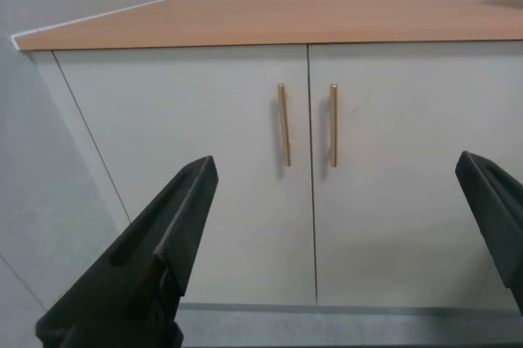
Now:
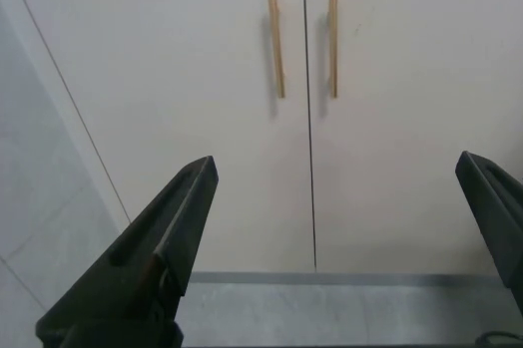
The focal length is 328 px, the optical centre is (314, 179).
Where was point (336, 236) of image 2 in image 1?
[336, 274]
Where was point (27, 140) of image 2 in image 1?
[63, 200]
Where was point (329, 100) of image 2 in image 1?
[330, 167]
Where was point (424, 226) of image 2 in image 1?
[416, 267]
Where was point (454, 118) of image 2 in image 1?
[441, 179]
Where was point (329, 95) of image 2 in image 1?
[330, 163]
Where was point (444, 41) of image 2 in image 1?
[431, 119]
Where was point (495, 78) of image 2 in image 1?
[476, 148]
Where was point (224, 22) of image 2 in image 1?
[238, 103]
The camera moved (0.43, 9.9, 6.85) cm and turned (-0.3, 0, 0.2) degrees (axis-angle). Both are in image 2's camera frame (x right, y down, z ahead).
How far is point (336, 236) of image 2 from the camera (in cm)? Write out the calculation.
Match in image 1: (336, 274)
Lens distortion: small
With the camera's turn undone = (336, 274) rotated by (0.3, 0, -0.2) degrees = (336, 272)
Shift in y = 272 - 236 = 36 px
Pixels from centre = 272 - 179 = 93 px
Depth = (focal length * move down - pixels from centre * move ahead) / shift = (328 * 9.9 - 93 * 6.85) / 36 = (3247.2 - 637.05) / 36 = 2610.15 / 36 = 72.5 cm
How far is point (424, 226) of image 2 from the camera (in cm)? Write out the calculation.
Match in image 1: (416, 267)
Lens distortion: small
With the camera's turn undone = (416, 267) rotated by (0.3, 0, -0.2) degrees = (416, 265)
Shift in y = 265 - 226 = 39 px
Pixels from centre = 265 - 179 = 86 px
Depth = (focal length * move down - pixels from centre * move ahead) / shift = (328 * 9.9 - 86 * 6.85) / 39 = (3247.2 - 589.1) / 39 = 2658.1 / 39 = 68.2 cm
